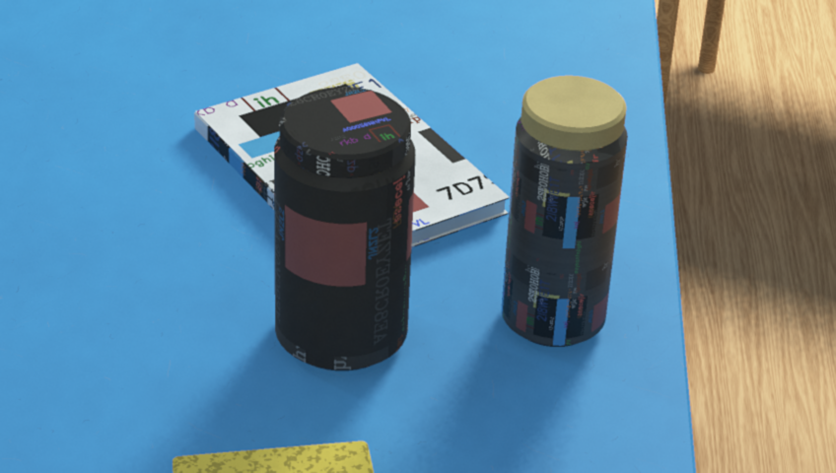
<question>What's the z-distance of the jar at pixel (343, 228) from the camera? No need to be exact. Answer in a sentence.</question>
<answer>The depth is 1055 mm.</answer>
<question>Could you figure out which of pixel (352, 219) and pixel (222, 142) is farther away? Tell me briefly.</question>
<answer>Probably pixel (222, 142).</answer>
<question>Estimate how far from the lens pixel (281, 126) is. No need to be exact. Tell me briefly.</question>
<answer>1055 mm or so.</answer>
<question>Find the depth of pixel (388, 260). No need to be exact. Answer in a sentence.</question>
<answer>Pixel (388, 260) sits about 1080 mm away.</answer>
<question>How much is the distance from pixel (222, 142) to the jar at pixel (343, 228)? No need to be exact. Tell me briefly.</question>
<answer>About 250 mm apart.</answer>
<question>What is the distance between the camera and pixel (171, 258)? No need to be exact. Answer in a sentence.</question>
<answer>It's roughly 1200 mm from the lens.</answer>
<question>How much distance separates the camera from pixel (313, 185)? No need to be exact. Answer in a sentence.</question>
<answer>It's about 1044 mm away.</answer>
